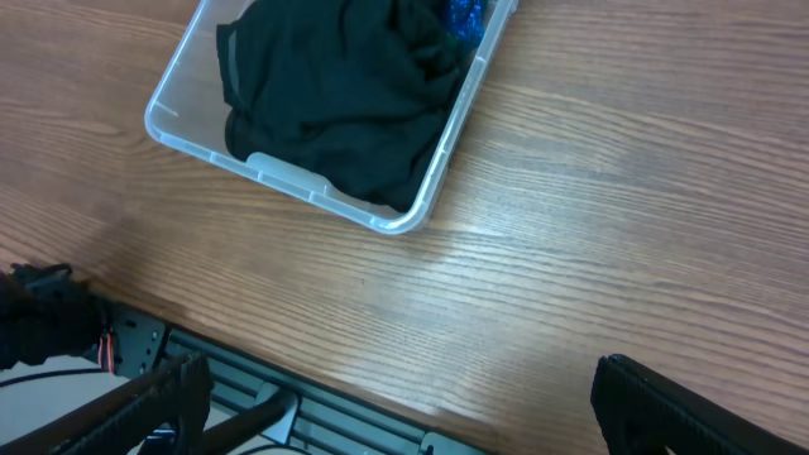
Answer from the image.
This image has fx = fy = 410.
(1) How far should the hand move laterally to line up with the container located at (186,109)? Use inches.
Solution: 8 to the left
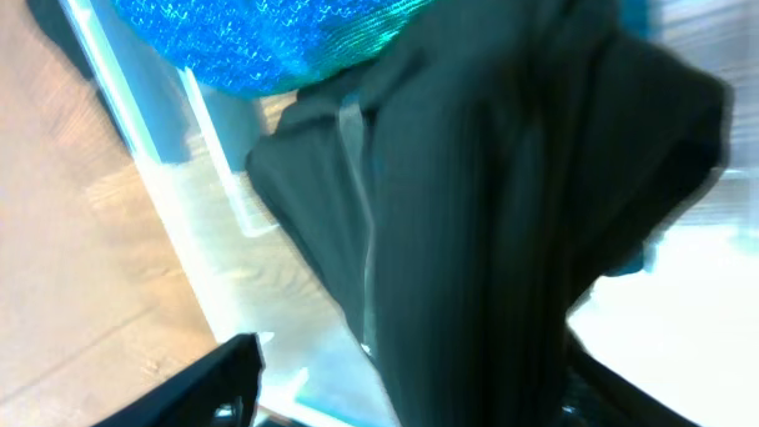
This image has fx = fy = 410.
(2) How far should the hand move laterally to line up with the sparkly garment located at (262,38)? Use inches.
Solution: 2 to the left
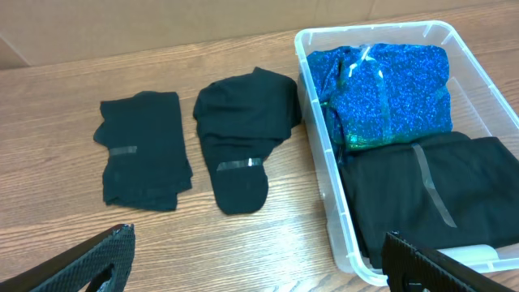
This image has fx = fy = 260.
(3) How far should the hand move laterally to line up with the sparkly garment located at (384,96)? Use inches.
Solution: 7 to the right
